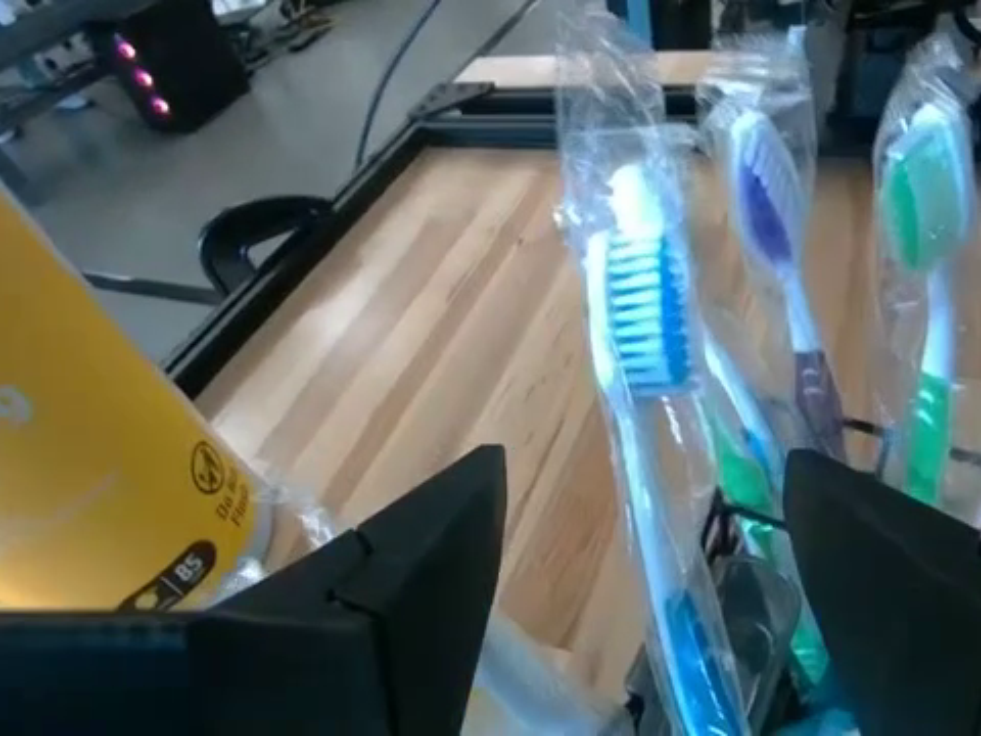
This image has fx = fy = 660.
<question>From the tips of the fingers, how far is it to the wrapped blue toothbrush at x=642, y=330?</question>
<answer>0.030 meters</answer>
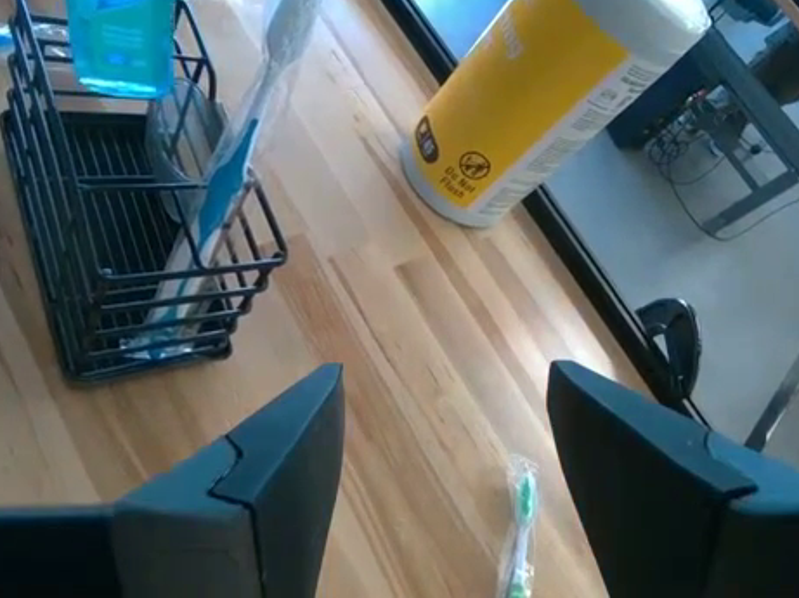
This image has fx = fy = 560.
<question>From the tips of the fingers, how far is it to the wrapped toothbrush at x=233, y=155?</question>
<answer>0.148 meters</answer>
